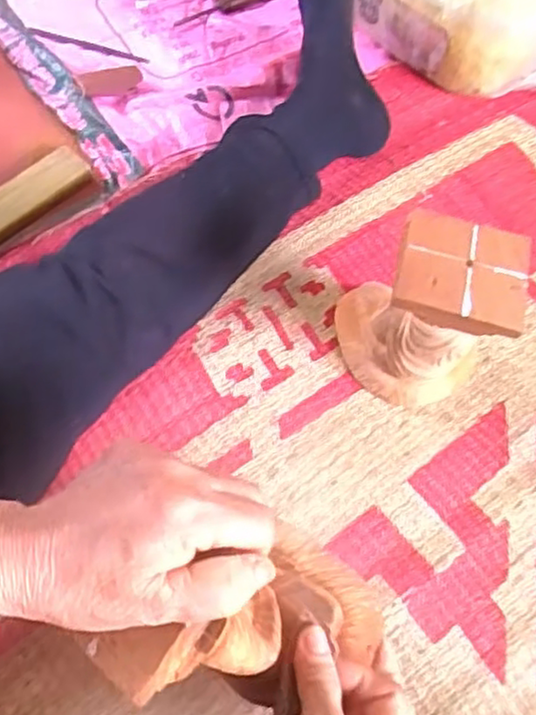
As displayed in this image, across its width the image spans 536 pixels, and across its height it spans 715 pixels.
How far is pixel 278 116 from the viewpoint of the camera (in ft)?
2.001

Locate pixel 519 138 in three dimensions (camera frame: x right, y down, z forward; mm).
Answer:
(249, -218, 692)

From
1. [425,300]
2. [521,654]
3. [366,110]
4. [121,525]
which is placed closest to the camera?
[121,525]

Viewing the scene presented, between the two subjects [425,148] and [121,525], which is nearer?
[121,525]

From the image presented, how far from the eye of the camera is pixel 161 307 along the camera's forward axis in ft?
1.668

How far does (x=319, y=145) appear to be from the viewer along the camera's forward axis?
25.05 inches

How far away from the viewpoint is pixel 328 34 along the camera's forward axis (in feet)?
1.996

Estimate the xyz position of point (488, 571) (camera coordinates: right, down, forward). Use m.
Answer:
(0.155, 0.150, 0.524)

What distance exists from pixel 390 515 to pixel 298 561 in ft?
0.334

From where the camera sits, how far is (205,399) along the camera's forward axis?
0.555 meters

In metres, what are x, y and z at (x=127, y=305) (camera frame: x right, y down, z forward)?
(-0.101, -0.037, 0.493)

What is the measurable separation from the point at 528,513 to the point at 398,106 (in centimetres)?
41.2

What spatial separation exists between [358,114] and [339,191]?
7.5 cm

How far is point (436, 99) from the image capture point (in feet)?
2.358

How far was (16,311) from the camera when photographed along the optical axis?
1.453 ft

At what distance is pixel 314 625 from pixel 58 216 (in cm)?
41.0

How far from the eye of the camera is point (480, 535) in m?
0.534

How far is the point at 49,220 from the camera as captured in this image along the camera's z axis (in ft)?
2.016

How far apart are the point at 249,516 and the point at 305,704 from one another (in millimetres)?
125

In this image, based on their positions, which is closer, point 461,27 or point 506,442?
point 506,442

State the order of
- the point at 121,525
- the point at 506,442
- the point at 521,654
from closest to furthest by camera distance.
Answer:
the point at 121,525, the point at 521,654, the point at 506,442

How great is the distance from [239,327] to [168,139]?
8.38 inches

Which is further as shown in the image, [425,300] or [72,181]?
[72,181]
